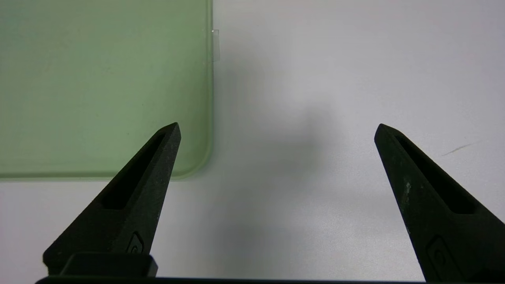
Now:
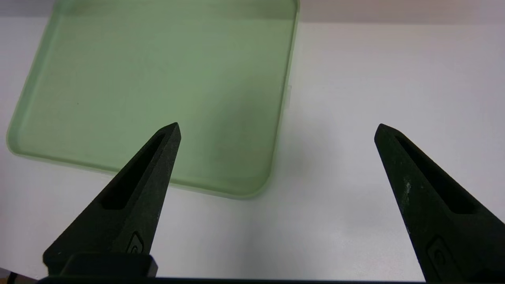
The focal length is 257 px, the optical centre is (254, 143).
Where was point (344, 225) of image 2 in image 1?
[305, 183]
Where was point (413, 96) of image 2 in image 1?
[365, 14]
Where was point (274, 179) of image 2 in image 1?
[218, 147]
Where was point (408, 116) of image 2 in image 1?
[362, 41]
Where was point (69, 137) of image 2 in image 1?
out of view
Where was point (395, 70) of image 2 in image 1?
out of view
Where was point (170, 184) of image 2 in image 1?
[101, 177]
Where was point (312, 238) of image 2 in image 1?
[271, 206]
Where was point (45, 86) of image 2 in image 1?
out of view
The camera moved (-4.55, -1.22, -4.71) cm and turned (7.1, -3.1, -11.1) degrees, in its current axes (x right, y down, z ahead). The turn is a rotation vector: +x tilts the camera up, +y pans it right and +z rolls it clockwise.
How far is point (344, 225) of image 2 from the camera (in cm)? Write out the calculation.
Same point in image 1: (305, 183)
Lens distortion: small
Corrected for the turn = (305, 183) rotated by (-7.1, 3.1, 11.1) degrees = (309, 228)
Disparity in x = 309 − 344 = -35 px
Pixels from centre = 309 − 254 = 55 px
Depth = (focal length × move right − pixels from centre × move ahead) / disparity = (257 × (-4.55) − 55 × (-4.71)) / (-35) = (-1169.35 − (-259.05)) / (-35) = -910.3 / (-35) = 26.0 cm
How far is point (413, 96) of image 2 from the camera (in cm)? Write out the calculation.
Same point in image 1: (365, 14)
Lens distortion: small
Corrected for the turn = (365, 14) rotated by (-7.1, 3.1, 11.1) degrees = (396, 73)
Disparity in y = 73 − 96 = -23 px
Pixels from centre = 73 − 143 = -70 px
Depth = (focal length × move down − pixels from centre × move ahead) / disparity = (257 × (-1.22) − (-70) × (-4.71)) / (-23) = (-313.54 − 329.7) / (-23) = -643.24 / (-23) = 28.0 cm
